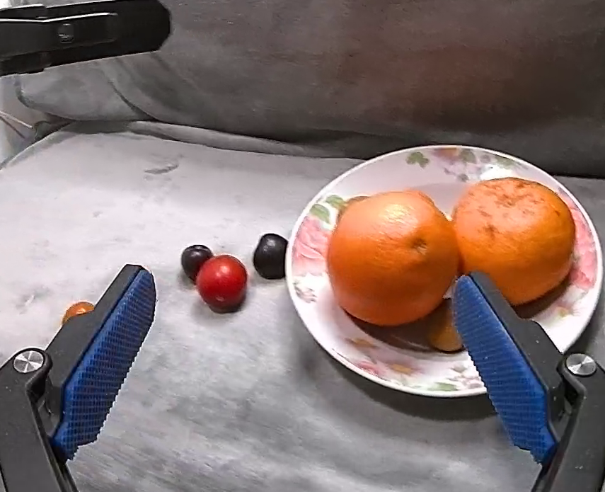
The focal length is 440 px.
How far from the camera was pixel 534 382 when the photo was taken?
0.075 metres

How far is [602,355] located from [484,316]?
0.506ft

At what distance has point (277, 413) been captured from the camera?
0.214 m

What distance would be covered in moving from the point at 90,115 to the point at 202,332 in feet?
1.062

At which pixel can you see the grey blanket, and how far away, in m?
(298, 475), 0.187 m

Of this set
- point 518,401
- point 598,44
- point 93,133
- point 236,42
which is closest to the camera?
point 518,401

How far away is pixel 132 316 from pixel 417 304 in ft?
0.421

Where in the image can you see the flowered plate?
[585,277]

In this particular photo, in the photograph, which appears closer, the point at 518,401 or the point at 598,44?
the point at 518,401

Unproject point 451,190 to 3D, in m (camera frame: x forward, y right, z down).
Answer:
(0.281, 0.101, -0.035)

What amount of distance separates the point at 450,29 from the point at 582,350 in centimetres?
21.0

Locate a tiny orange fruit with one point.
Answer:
(77, 312)

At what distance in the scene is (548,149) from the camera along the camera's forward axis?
0.280 metres

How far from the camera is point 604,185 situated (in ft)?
0.884

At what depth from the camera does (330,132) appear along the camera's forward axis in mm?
345

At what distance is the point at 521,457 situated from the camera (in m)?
0.169

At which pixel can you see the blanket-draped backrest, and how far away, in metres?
[440,8], 0.232 metres

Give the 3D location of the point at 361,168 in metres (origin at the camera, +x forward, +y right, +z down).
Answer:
(0.291, 0.040, -0.052)

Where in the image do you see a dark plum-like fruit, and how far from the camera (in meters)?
[196, 260], 0.277 meters

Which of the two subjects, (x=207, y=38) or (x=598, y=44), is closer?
(x=598, y=44)

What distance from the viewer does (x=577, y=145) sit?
0.267 meters

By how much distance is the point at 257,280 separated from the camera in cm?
27.9
